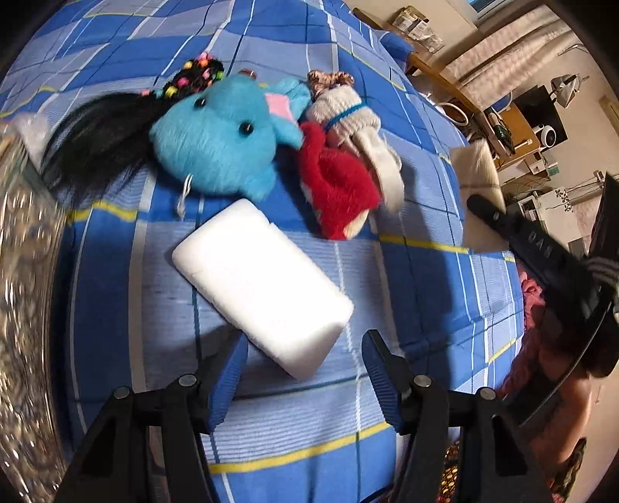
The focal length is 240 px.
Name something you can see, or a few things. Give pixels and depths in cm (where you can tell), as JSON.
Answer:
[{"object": "white foam block", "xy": [259, 286], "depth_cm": 12.2}, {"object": "black wig", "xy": [96, 135]}, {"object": "blue plush elephant", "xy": [220, 135], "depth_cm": 10.2}, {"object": "beaded hair tie", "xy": [197, 75]}]

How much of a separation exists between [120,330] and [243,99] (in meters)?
0.140

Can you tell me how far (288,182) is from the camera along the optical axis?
168mm

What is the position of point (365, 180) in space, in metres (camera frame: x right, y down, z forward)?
(0.042, -0.061, 0.149)

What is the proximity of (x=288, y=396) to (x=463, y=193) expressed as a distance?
0.721ft

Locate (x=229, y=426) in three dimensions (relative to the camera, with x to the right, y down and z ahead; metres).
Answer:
(-0.042, 0.089, 0.110)

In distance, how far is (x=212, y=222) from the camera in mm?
122

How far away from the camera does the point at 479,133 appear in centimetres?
103.9

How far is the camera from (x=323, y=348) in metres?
0.129

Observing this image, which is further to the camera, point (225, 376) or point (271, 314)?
point (271, 314)

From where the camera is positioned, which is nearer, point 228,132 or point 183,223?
point 228,132

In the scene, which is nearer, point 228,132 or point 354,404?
point 228,132

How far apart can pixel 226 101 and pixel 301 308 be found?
11.9cm

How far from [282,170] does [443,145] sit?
1.076 feet

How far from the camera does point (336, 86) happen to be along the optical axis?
214mm

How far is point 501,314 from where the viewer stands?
0.276 meters

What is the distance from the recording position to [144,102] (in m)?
0.100

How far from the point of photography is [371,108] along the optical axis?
243 millimetres
